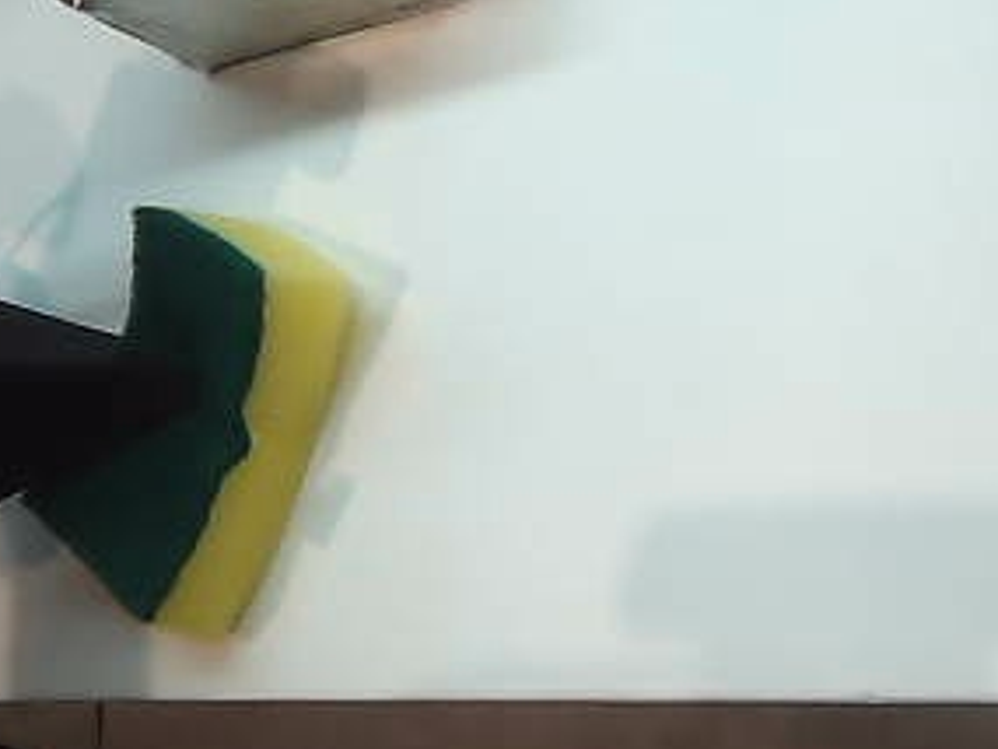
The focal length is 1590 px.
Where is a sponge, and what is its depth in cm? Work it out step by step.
Pixel: (229, 428)
Edge pixels: (123, 607), (269, 228)
Apparent size = √((269 - 123)² + (607 - 228)²) = 406 px
True size ≈ 11.1 cm
Depth = focal length × true size / apparent size = 1590 × 11.1 / 406 = 43.5 cm
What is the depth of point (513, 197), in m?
0.387
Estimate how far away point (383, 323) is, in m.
0.410
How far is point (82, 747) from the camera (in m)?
1.599
